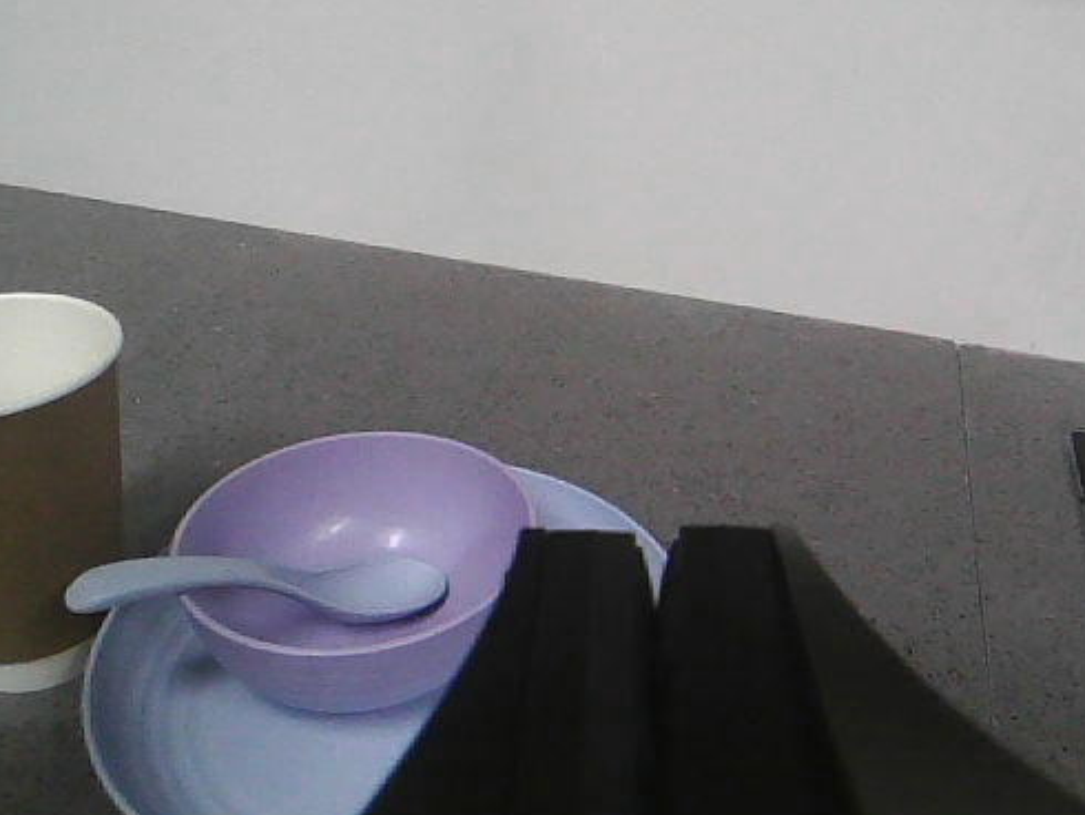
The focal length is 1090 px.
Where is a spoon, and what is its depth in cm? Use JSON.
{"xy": [381, 590], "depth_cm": 45.3}
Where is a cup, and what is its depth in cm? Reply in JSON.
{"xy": [32, 357], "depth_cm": 42.2}
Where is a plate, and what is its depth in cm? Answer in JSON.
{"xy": [244, 785], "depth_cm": 37.5}
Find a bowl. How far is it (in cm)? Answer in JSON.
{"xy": [348, 497], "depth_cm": 47.1}
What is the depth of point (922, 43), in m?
0.660
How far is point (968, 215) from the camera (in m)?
0.699
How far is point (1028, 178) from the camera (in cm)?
68.1
